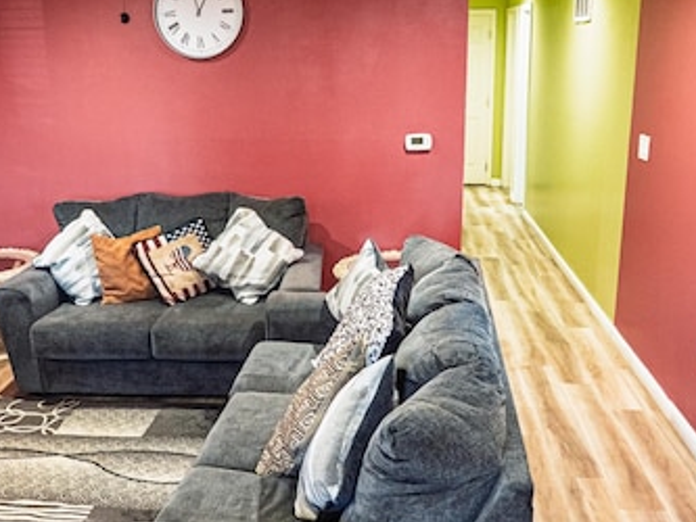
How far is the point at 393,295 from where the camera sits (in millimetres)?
2690

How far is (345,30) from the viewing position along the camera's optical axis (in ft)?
15.2

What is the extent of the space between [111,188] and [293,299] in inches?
62.9

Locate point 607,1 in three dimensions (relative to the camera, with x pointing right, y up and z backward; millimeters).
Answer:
(1598, 1608, -5205)

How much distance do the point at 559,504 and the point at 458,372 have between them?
1327 mm

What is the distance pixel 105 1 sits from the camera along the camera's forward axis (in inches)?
180

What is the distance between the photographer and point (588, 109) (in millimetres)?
5601

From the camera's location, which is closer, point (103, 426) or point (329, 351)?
point (329, 351)

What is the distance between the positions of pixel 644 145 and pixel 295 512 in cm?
299

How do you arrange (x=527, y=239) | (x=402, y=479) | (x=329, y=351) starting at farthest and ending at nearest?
(x=527, y=239)
(x=329, y=351)
(x=402, y=479)

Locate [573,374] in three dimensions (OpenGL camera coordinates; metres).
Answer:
(1.20, -0.61, -4.43)

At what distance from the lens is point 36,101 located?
474cm

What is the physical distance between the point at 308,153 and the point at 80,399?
1.85 m

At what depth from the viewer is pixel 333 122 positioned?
474 cm

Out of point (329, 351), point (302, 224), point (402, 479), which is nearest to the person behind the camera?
point (402, 479)

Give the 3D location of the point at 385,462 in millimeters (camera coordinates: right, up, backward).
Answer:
(83, -452, -1848)

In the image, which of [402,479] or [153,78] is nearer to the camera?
[402,479]

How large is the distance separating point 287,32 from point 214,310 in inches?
65.8

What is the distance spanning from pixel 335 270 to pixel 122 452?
62.6 inches

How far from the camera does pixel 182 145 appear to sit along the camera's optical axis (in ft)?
15.6

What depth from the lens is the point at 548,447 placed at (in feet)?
11.8

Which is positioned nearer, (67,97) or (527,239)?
(67,97)

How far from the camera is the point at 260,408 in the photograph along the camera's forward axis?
9.35 feet
